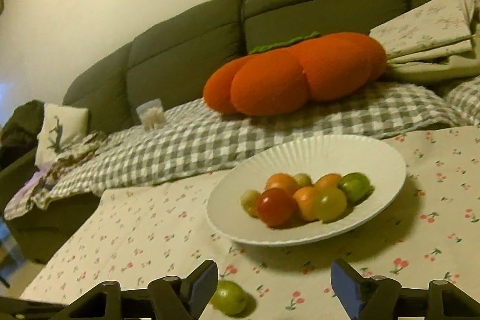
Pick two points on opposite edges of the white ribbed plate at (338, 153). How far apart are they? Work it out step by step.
Actual size ≈ 20.3 cm
Opposite edges: (207, 213), (405, 167)
Size in pixels = √((405 - 207)² + (213 - 167)²) = 203 px
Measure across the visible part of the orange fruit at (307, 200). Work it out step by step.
Actual size ≈ 3.3 cm
Opposite edges: (302, 187), (316, 219)
Size in pixels = √((316 - 302)² + (219 - 187)²) = 35 px
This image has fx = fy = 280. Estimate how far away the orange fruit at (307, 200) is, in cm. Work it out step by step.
Distance from the camera = focal length · actual size / size in pixels = 280 · 3.3 / 35 = 26.4 cm
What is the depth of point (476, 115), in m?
0.341
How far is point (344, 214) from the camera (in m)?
0.250
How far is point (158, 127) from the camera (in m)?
0.684
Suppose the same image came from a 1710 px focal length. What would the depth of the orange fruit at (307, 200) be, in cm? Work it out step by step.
Distance from the camera = focal length · actual size / size in pixels = 1710 · 3.3 / 35 = 161.2 cm
